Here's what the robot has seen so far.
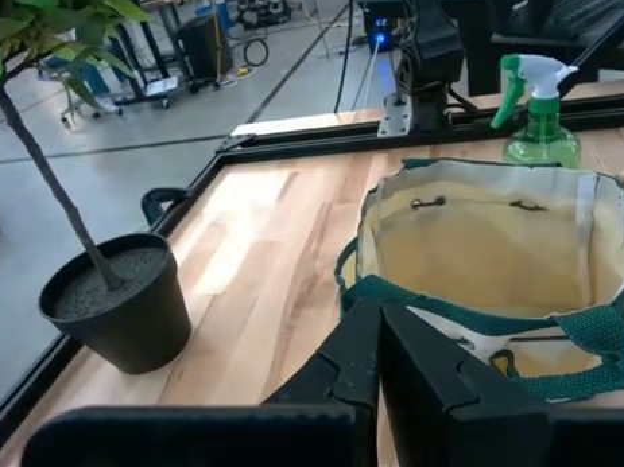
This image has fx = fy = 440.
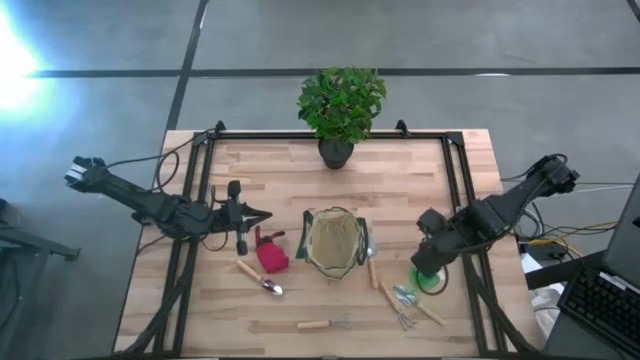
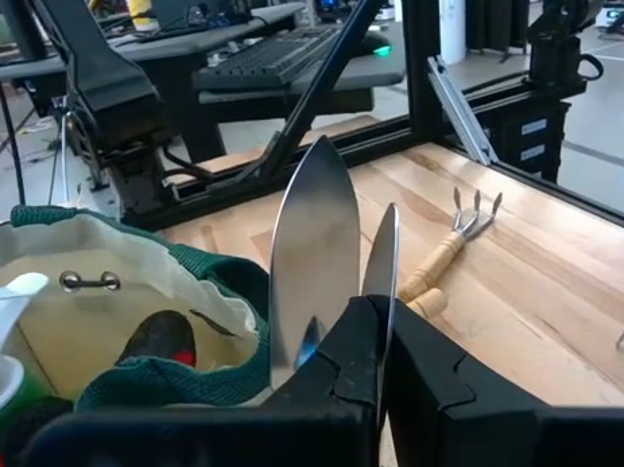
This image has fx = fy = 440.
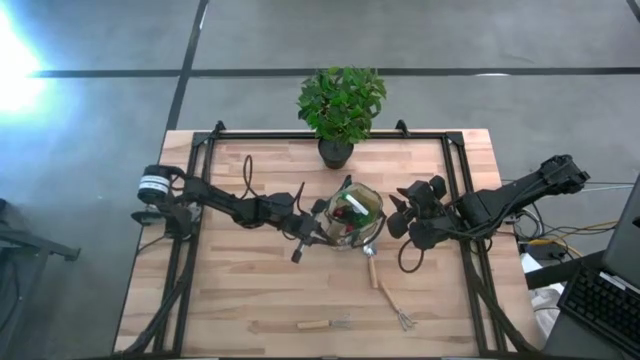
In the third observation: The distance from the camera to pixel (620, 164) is 2.04 m.
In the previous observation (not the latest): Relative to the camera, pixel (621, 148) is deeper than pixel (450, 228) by 1.79 m.
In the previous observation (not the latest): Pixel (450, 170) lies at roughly 0.49 m from the camera.
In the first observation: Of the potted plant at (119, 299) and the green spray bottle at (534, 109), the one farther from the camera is the green spray bottle.
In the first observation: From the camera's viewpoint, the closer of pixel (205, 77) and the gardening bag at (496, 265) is the gardening bag at (496, 265).
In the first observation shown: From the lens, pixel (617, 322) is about 0.19 m away.
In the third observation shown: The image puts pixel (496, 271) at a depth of 0.33 m.
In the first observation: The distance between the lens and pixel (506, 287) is 0.35 m.
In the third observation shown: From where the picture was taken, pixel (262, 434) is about 0.04 m away.
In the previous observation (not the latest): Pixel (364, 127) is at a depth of 0.61 m.
